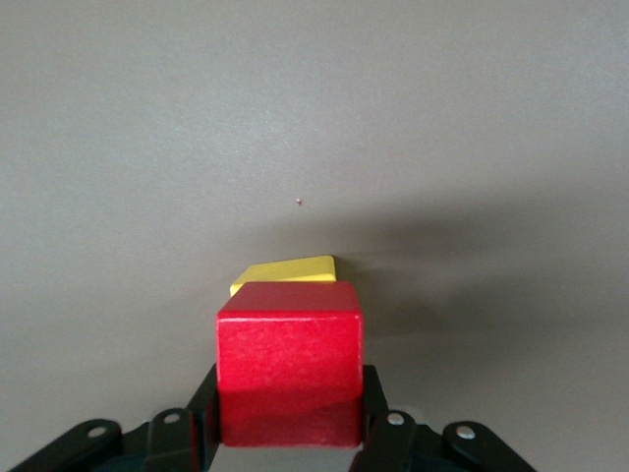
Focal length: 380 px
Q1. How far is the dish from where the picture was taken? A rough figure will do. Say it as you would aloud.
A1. No dish in view.

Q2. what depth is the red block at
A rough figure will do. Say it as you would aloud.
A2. Thirteen centimetres.

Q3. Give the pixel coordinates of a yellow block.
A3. x=284, y=270

